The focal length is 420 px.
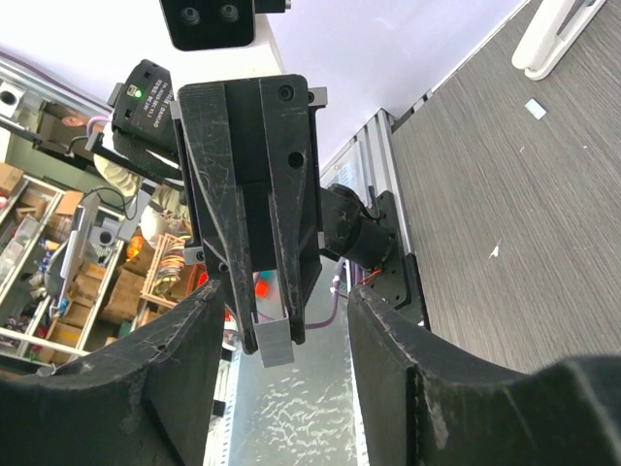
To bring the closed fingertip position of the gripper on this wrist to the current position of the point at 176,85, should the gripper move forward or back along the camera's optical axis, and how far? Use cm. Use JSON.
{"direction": "forward", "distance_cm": 4.6}

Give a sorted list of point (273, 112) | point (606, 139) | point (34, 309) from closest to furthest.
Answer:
point (273, 112) → point (606, 139) → point (34, 309)

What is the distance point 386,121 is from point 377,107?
0.04 m

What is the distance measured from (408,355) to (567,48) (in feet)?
1.71

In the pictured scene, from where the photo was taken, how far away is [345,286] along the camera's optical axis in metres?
0.64

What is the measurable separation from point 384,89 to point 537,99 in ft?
1.03

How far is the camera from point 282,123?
0.629 feet

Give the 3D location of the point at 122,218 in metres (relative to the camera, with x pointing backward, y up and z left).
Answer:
(-0.892, 0.030, 0.407)

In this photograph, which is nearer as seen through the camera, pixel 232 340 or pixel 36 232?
pixel 232 340

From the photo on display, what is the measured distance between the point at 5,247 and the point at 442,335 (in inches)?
164.99

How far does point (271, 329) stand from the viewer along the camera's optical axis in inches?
5.99

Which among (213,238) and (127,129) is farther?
(127,129)

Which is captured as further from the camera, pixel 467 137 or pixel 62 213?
pixel 62 213

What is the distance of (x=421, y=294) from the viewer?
511 mm

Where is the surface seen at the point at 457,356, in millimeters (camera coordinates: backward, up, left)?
(-80, -23, -28)

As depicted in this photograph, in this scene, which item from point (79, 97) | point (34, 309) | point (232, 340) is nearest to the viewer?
point (79, 97)

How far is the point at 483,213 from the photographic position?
477mm

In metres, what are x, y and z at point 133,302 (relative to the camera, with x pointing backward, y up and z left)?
(-3.809, -0.644, 1.643)

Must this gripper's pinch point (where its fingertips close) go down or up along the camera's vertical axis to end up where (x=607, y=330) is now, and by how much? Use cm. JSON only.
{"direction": "down", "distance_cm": 5.5}

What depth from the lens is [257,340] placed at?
154mm

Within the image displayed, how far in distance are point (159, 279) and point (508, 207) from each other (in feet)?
12.10

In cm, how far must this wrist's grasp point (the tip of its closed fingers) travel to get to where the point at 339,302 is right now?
49.8

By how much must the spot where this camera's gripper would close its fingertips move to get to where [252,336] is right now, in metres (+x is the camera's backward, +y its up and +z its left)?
(-0.008, -0.019, 0.013)

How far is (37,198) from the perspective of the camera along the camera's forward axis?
385.0cm

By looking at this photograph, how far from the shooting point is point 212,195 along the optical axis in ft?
0.59

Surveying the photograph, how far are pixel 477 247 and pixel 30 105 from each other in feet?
2.58

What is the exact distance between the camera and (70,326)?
11.452ft
